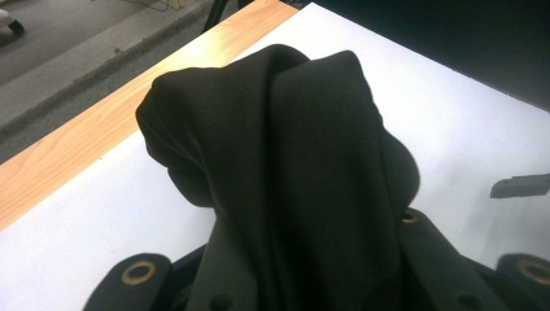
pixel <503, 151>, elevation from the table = 0.0 cm.
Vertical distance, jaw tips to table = 17.0 cm.
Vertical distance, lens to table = 27.1 cm.
